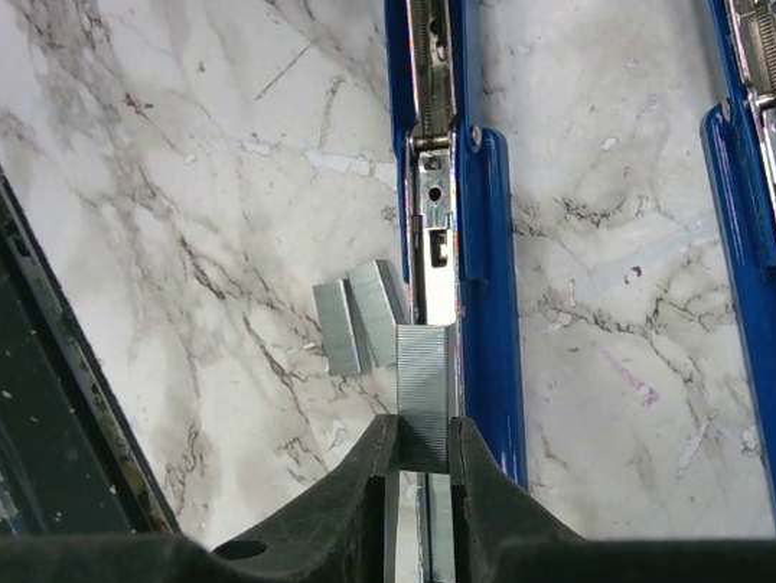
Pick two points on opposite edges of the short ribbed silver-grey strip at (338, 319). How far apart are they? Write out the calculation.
Real size ~ 3.2 cm
Edge pixels: (331, 283), (350, 373)
Size in pixels = sqrt((350 - 331)**2 + (373 - 283)**2) = 92 px
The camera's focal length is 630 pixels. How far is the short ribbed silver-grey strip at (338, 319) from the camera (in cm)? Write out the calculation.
Depth = focal length * real size / size in pixels = 630 * 3.2 / 92 = 21.9 cm
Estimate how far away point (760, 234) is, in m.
0.16
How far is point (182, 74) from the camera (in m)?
0.23
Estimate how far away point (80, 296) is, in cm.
26.3
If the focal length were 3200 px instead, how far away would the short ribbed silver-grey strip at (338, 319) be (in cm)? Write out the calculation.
Depth = focal length * real size / size in pixels = 3200 * 3.2 / 92 = 111.3 cm
